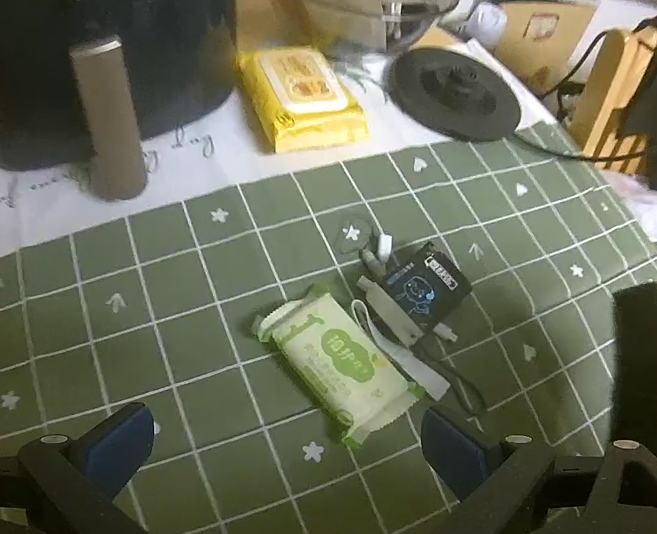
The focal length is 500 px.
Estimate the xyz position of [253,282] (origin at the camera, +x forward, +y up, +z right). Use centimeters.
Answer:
(36.3, -1.2, -5.5)

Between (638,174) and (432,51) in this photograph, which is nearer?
(432,51)

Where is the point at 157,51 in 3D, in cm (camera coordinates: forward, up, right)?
(33.3, 16.5, -12.5)

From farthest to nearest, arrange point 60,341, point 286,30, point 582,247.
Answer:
point 286,30, point 582,247, point 60,341

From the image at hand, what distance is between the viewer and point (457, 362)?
0.358 meters

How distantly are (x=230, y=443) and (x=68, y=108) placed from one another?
27.5cm

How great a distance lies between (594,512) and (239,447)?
27.1cm

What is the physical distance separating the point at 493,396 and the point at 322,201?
20.9 cm

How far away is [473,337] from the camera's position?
371 millimetres

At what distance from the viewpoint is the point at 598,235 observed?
0.453 metres

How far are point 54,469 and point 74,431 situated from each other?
247 millimetres

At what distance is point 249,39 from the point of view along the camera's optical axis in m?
0.507

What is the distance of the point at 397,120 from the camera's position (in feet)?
1.574

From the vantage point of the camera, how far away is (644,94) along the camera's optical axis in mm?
508

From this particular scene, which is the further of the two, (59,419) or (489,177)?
(489,177)

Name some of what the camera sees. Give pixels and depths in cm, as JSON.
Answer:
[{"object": "black air fryer", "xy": [80, 1], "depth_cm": 25.5}, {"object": "green wipes pack", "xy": [339, 364], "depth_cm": 31.9}, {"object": "yellow wipes pack", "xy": [302, 98], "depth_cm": 41.9}, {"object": "small black packet", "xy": [425, 284], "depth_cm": 34.8}]

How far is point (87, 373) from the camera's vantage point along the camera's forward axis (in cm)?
30.7

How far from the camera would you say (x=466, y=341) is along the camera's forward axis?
36.8 centimetres
